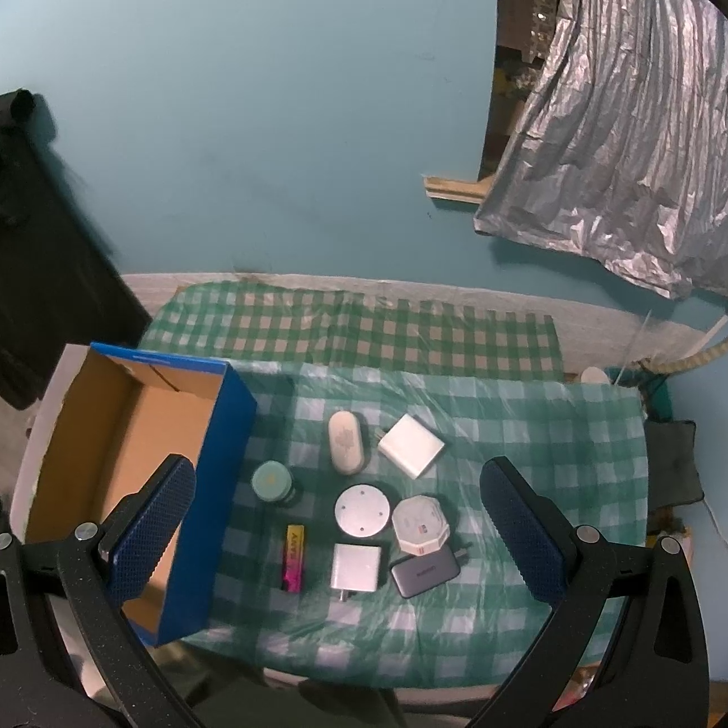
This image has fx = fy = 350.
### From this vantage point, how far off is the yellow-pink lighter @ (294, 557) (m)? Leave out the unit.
0.34

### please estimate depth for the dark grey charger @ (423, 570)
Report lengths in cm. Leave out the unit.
29

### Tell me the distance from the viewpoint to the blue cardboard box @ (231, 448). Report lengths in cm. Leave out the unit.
38

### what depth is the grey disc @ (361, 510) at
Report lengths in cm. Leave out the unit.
34

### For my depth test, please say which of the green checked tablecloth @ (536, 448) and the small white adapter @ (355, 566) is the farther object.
green checked tablecloth

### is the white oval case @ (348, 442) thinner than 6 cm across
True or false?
True.

